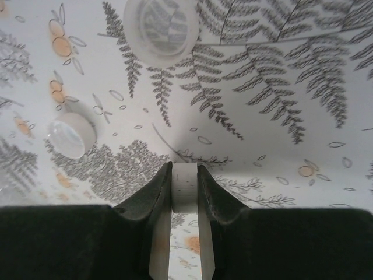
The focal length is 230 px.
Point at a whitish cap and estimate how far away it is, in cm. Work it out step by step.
Position in the image: (185, 189)
Edges: (184, 163), (184, 213)
Apparent size = 213 - 163 = 50 px
Physical size ≈ 2.9 cm
Distance = focal length × physical size / apparent size = 230 × 2.9 / 50 = 13.3 cm
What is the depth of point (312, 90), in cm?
10.2
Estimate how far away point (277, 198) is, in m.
0.143
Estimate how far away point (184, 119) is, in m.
0.133
